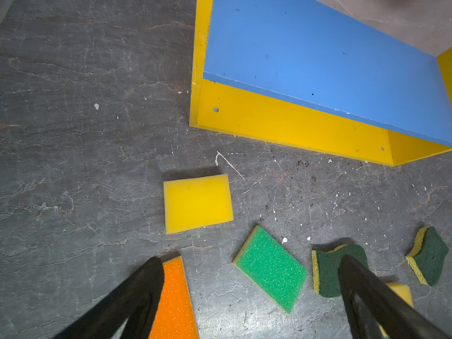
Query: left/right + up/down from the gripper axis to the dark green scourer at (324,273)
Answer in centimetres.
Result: 12.9 cm to the right, 22.3 cm down.
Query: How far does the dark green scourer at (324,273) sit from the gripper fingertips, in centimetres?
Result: 29.8 cm.
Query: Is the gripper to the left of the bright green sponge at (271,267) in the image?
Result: Yes.
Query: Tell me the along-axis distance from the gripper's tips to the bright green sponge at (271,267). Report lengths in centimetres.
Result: 14.0 cm.
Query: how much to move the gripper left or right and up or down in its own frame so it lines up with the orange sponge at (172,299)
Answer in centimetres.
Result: 10.5 cm to the left, 18.1 cm down.
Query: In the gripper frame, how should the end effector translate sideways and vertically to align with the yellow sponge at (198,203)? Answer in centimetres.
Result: 7.9 cm to the left, 9.4 cm down.
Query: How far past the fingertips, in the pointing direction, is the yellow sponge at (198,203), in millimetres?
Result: 170 mm.
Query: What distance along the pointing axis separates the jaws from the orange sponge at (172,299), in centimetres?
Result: 9.0 cm.
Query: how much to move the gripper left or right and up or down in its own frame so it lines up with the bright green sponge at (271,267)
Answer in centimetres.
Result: 3.3 cm to the right, 19.3 cm down.
